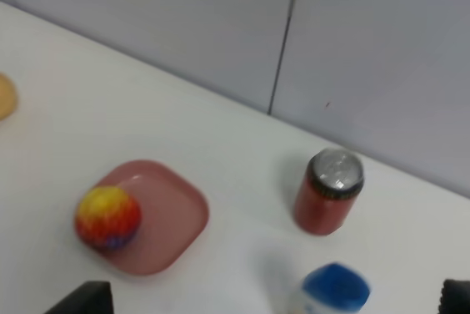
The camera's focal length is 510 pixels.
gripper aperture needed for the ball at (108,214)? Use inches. 2.6 inches
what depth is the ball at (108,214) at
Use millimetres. 524 millimetres
